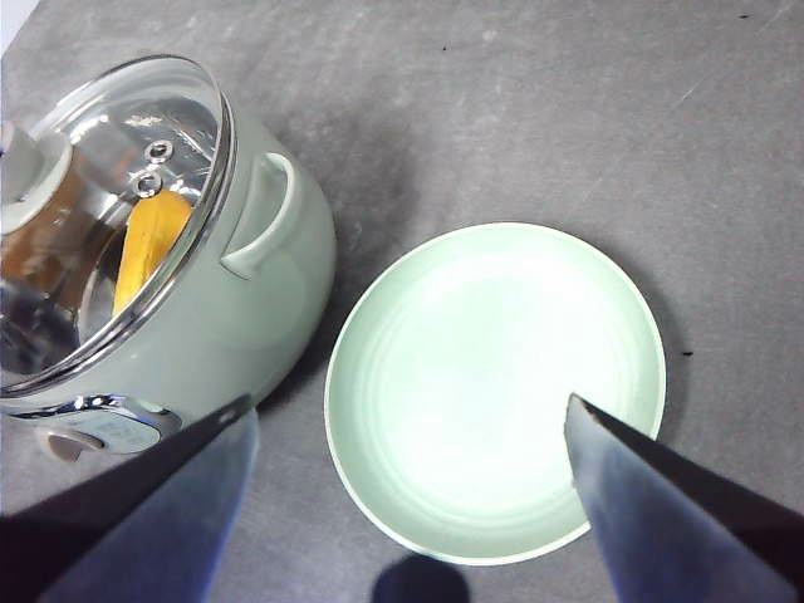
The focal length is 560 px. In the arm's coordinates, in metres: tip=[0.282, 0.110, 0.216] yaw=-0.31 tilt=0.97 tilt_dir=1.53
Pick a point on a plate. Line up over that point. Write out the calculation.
Plate: at (496, 378)
Going straight down, the gripper lands at: (541, 537)
Error right in the picture ~ -0.019 m
Error up in the picture ~ 0.092 m
Picture right, in the arm's axes = (cos(yaw), sin(yaw)) = (cos(-0.31), sin(-0.31)) = (0.952, -0.305)
Picture up, in the arm's axes = (-sin(yaw), cos(yaw)) = (0.305, 0.952)
Move = error right * picture right + error up * picture up = -0.019 * (0.952, -0.305) + 0.092 * (0.305, 0.952) = (0.010, 0.093) m
Goal = tip + move = (0.282, 0.110) + (0.010, 0.093) = (0.292, 0.203) m
Length of the move = sqrt(0.010**2 + 0.093**2) = 0.094 m
Lined up to begin with (within 0.02 m)? 0.094 >= 0.02, so no
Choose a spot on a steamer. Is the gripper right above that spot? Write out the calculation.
Steamer: at (240, 303)
Going straight down, the gripper lands at: (541, 537)
Error right in the picture ~ -0.149 m
Error up in the picture ~ 0.121 m
Picture right, in the arm's axes = (cos(yaw), sin(yaw)) = (cos(-0.31), sin(-0.31)) = (0.952, -0.305)
Picture up, in the arm's axes = (-sin(yaw), cos(yaw)) = (0.305, 0.952)
Move = error right * picture right + error up * picture up = -0.149 * (0.952, -0.305) + 0.121 * (0.305, 0.952) = (-0.105, 0.161) m
Goal = tip + move = (0.282, 0.110) + (-0.105, 0.161) = (0.177, 0.271) m
Length of the move = sqrt((-0.105)**2 + 0.161**2) = 0.192 m
Lined up (within 0.02 m)? 0.192 >= 0.02, so no
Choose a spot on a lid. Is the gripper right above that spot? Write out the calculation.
Lid: at (127, 202)
Going straight down, the gripper lands at: (541, 537)
Error right in the picture ~ -0.285 m
Error up in the picture ~ 0.247 m
Picture right, in the arm's axes = (cos(yaw), sin(yaw)) = (cos(-0.31), sin(-0.31)) = (0.952, -0.305)
Picture up, in the arm's axes = (-sin(yaw), cos(yaw)) = (0.305, 0.952)
Move = error right * picture right + error up * picture up = -0.285 * (0.952, -0.305) + 0.247 * (0.305, 0.952) = (-0.196, 0.322) m
Goal = tip + move = (0.282, 0.110) + (-0.196, 0.322) = (0.086, 0.432) m
Length of the move = sqrt((-0.196)**2 + 0.322**2) = 0.377 m
Lined up (within 0.02 m)? 0.377 >= 0.02, so no
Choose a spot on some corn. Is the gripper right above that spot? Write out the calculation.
Corn: at (148, 245)
Going straight down, the gripper lands at: (541, 537)
Error right in the picture ~ -0.240 m
Error up in the picture ~ 0.190 m
Picture right, in the arm's axes = (cos(yaw), sin(yaw)) = (cos(-0.31), sin(-0.31)) = (0.952, -0.305)
Picture up, in the arm's axes = (-sin(yaw), cos(yaw)) = (0.305, 0.952)
Move = error right * picture right + error up * picture up = -0.240 * (0.952, -0.305) + 0.190 * (0.305, 0.952) = (-0.171, 0.254) m
Goal = tip + move = (0.282, 0.110) + (-0.171, 0.254) = (0.111, 0.364) m
Length of the move = sqrt((-0.171)**2 + 0.254**2) = 0.306 m
Lined up (within 0.02 m)? 0.306 >= 0.02, so no
